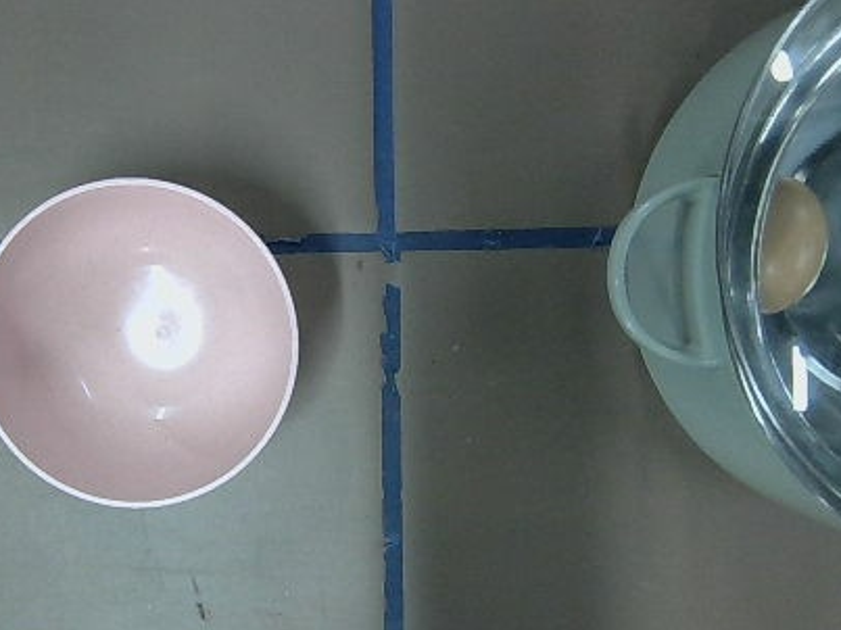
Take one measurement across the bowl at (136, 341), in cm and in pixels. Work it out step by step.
Actual span ≈ 14.9 cm
Opposite edges: (133, 180), (133, 505)
Apparent span = 505 − 180 = 325 px
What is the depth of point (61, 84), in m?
0.494
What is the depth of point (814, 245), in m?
0.408
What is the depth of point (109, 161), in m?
0.496
